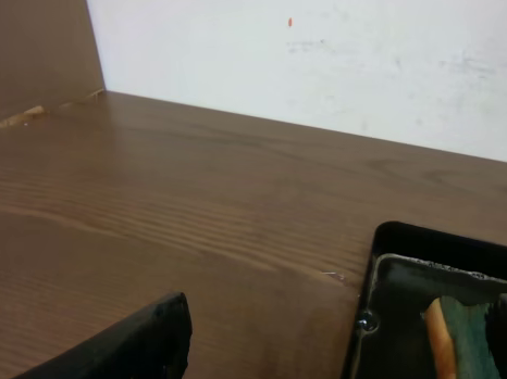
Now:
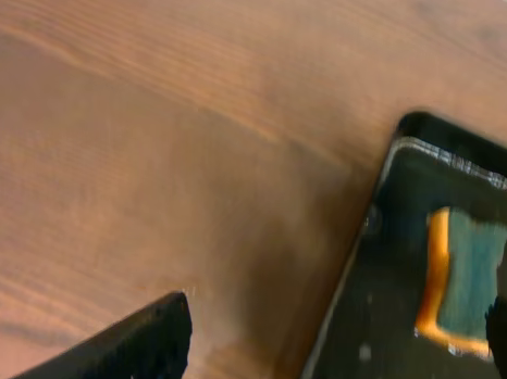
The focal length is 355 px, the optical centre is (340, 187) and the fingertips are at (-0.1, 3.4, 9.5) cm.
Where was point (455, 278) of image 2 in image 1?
[462, 357]
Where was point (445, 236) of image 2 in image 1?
[442, 322]
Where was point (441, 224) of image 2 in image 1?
[435, 313]
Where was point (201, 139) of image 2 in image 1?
[200, 274]
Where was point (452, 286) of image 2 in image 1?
[461, 365]
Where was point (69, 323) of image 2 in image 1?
out of view
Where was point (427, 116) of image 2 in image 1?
[395, 224]
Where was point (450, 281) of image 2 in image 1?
[459, 362]
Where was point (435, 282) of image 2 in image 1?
[446, 368]
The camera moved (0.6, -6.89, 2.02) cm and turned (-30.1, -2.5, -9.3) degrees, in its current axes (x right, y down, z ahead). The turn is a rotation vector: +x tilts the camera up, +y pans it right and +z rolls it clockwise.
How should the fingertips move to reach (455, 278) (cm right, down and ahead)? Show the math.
Match in image 1: (462, 357)
Lens distortion: small
Without the rotation = (462, 357) rotated by (30.1, 2.5, 9.3) degrees = (454, 177)
Parallax in y = 177 - 278 = -101 px
Pixels from centre = 177 - 187 = -10 px
Depth = (focal length × move down - pixels from centre × move ahead) / parallax = (355 × (-6.89) - (-10) × 2.02) / (-101) = (-2445.95 - (-20.2)) / (-101) = -2425.75 / (-101) = 24.0 cm
Right of the camera = (x - centre x) × depth / focal length = (455 - 340) × 24.0 / 355 = 7.8 cm
Down from the camera = (y - centre y) × depth / focal length = (278 - 187) × 24.0 / 355 = 6.2 cm
Offset = (right, down, depth) - fingertips = (7.8, 6.2, 24.0) - (-0.1, 3.4, 9.5) = (7.9, 2.8, 14.5) cm
Between the fingers? no
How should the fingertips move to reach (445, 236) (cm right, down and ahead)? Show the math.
Match in image 1: (442, 322)
Lens distortion: small
Without the rotation = (442, 322) rotated by (30.1, 2.5, 9.3) degrees = (445, 145)
Parallax in y = 145 - 236 = -91 px
Pixels from centre = 145 - 187 = -42 px
Depth = (focal length × move down - pixels from centre × move ahead) / parallax = (355 × (-6.89) - (-42) × 2.02) / (-91) = (-2445.95 - (-84.84)) / (-91) = -2361.11 / (-91) = 25.9 cm
Right of the camera = (x - centre x) × depth / focal length = (445 - 340) × 25.9 / 355 = 7.7 cm
Down from the camera = (y - centre y) × depth / focal length = (236 - 187) × 25.9 / 355 = 3.6 cm
Offset = (right, down, depth) - fingertips = (7.7, 3.6, 25.9) - (-0.1, 3.4, 9.5) = (7.8, 0.2, 16.4) cm
Between the fingers? no
